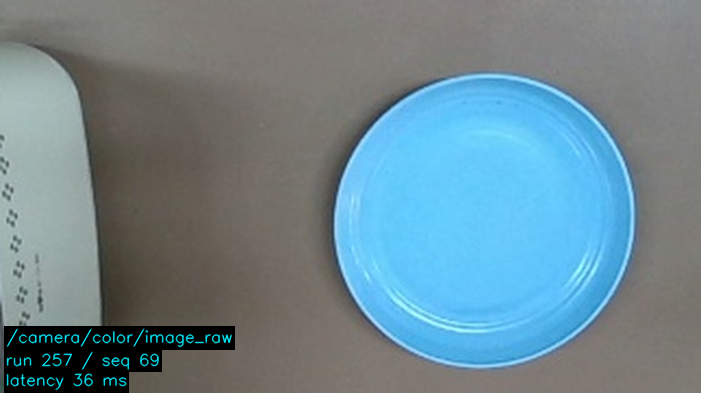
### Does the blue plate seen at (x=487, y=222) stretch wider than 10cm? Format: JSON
{"answer": true}

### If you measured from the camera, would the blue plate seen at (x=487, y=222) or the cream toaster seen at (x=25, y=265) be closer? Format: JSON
{"answer": "cream toaster"}

